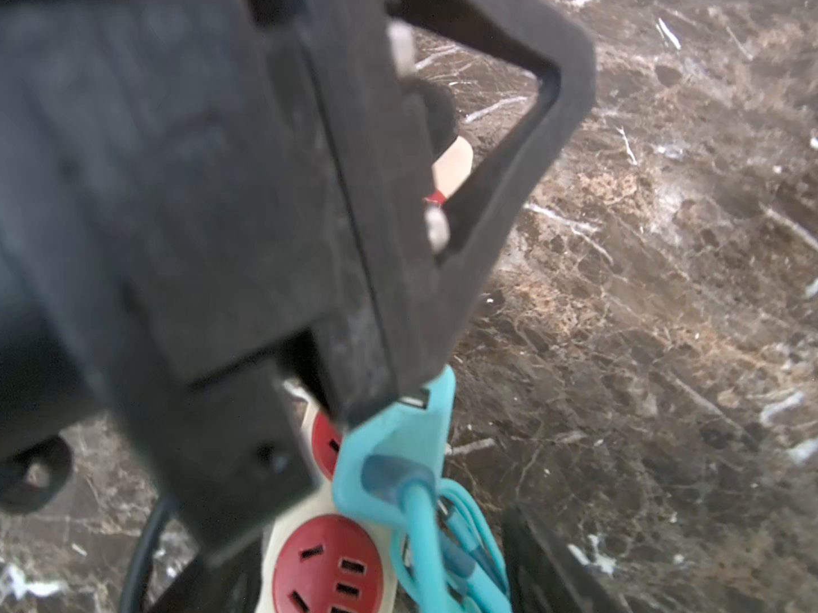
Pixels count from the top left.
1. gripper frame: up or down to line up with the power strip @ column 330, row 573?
down
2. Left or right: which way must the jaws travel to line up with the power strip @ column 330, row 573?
left
